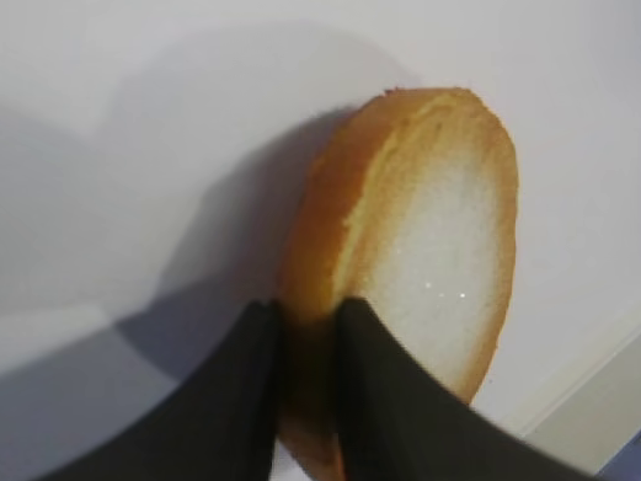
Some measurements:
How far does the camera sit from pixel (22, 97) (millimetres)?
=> That's 108 mm.
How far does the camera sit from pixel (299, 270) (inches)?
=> Pixel (299, 270) sits about 4.4 in away.
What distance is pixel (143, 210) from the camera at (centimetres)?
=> It's roughly 12.6 cm from the lens.
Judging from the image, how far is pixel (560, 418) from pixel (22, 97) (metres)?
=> Just about 0.219 m.
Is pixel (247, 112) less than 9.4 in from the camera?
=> Yes
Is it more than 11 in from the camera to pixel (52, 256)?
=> No
